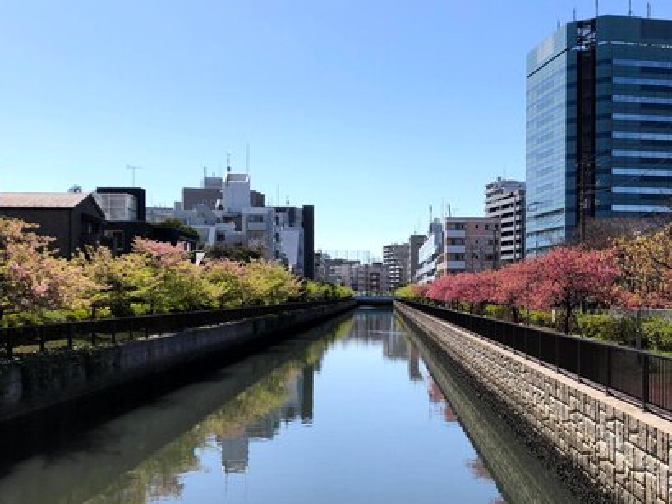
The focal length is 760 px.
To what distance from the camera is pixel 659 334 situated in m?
21.9

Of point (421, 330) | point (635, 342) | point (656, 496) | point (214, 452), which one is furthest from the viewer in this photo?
point (421, 330)

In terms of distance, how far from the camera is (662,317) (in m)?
27.2

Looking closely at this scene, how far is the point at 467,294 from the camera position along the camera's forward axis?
49.8m

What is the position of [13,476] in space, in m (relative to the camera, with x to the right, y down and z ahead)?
(-5.94, 4.18, 14.31)

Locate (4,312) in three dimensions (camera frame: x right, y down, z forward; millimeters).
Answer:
(-9182, 1720, 21762)

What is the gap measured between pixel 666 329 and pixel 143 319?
1839 cm

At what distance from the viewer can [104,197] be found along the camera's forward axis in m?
69.1

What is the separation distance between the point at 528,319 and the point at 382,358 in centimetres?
1004

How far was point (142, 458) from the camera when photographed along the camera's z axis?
16.5 m

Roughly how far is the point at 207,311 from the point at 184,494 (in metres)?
25.6

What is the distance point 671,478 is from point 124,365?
20.4m

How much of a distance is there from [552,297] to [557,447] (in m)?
11.3

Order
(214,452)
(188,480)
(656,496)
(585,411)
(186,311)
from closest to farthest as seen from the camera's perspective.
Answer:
(656,496)
(585,411)
(188,480)
(214,452)
(186,311)

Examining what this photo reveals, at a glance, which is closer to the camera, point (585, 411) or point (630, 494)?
point (630, 494)

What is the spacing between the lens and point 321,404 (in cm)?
2531

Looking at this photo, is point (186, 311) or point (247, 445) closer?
point (247, 445)

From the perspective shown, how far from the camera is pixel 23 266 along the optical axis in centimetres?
2002

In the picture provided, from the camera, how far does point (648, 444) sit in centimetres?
904

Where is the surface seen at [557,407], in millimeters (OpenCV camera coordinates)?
(4346, 3060, 14388)

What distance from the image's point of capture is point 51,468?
15135 millimetres

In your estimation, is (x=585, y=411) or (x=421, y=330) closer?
(x=585, y=411)

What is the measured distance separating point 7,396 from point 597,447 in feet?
43.1
